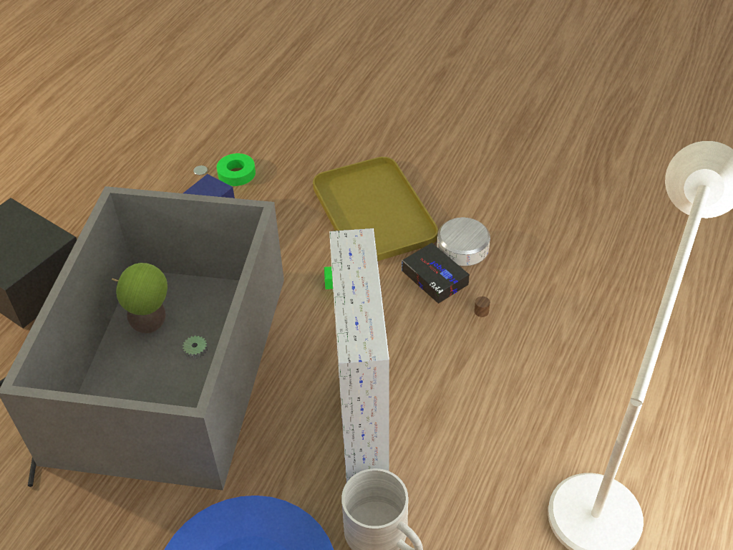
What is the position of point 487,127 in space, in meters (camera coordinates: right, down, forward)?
(0.228, -0.279, 1.712)

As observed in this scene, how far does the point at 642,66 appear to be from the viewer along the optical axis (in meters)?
1.83

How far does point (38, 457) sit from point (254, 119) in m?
0.79

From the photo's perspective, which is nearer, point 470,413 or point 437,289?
point 470,413

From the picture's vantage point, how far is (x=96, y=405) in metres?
1.09

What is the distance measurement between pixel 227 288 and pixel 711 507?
0.77 metres

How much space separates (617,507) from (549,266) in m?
0.44

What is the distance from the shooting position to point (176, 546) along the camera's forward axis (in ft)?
3.70

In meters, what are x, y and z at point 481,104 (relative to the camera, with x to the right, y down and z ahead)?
(0.223, -0.329, 1.759)

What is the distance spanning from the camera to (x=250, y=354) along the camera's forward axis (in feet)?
4.19

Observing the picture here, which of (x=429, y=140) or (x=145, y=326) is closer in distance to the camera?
(x=145, y=326)

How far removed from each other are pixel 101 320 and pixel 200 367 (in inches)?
6.70

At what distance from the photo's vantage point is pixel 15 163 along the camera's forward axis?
5.458 feet

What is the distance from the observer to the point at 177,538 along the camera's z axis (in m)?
1.13

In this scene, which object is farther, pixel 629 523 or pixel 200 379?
pixel 200 379

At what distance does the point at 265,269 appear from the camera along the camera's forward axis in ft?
4.32

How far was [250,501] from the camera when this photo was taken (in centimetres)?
116.7
